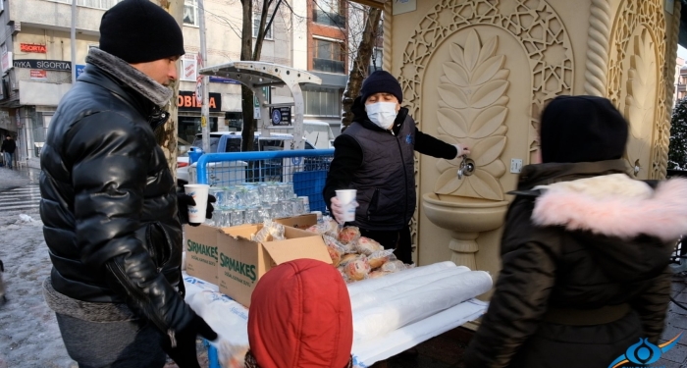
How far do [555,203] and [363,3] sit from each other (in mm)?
3897

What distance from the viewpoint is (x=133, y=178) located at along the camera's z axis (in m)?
1.47

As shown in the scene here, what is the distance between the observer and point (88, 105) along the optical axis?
148cm

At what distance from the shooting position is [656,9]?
4.30 metres

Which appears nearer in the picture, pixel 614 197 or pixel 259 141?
pixel 614 197

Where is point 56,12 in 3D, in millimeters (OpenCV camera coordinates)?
(-13171, -7880, 21203)

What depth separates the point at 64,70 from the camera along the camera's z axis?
21688 millimetres

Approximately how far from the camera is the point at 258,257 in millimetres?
2172

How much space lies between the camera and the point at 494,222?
3789 millimetres

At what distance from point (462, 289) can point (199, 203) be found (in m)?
1.45

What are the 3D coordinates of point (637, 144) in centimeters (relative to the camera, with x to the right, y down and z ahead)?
(269, -36, 423)

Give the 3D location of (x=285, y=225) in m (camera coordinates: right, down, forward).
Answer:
(-0.35, 0.25, 2.80)

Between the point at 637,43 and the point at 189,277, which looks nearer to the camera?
the point at 189,277

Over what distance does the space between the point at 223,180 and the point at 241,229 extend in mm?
1024

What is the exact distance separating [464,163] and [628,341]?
275 cm

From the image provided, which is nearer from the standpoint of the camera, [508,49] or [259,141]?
[508,49]

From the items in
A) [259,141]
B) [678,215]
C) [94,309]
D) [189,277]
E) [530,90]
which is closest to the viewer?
[678,215]

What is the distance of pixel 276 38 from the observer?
86.8 ft

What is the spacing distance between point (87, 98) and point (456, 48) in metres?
3.34

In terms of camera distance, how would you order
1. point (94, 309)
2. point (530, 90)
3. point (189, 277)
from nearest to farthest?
point (94, 309)
point (189, 277)
point (530, 90)

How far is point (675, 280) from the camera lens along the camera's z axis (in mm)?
5074

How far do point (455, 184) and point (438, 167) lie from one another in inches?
9.5

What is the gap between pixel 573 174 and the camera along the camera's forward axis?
1.43 metres
